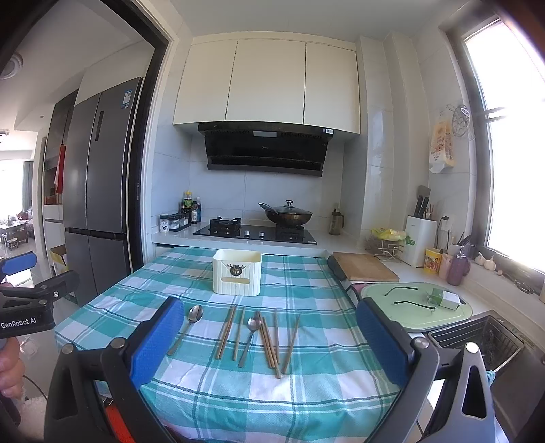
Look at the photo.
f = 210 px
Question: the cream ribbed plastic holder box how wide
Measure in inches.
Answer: 6.2

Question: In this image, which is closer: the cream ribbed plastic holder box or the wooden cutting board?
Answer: cream ribbed plastic holder box

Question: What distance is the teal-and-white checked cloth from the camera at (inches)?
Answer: 12.1

